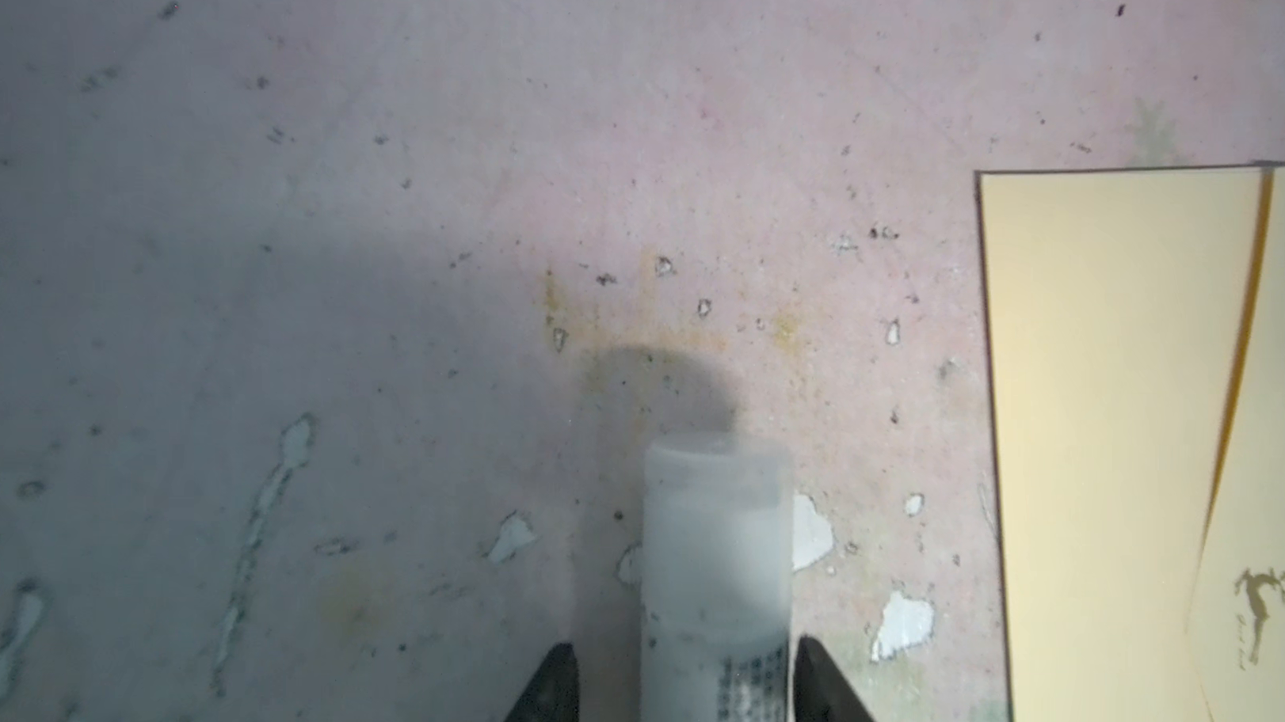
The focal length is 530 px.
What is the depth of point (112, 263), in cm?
7.9
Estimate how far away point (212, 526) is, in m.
0.083
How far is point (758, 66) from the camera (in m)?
0.106
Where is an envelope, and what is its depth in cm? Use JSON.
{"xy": [1134, 453], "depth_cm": 13.5}
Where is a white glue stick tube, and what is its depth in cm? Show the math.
Position in the image: (714, 560)
Endpoints: (640, 610), (790, 610)
Size in the image = 790 - 640 = 150 px
Actual size ≈ 2.4 cm
Depth = focal length × actual size / size in the image = 530 × 2.4 / 150 = 8.5 cm
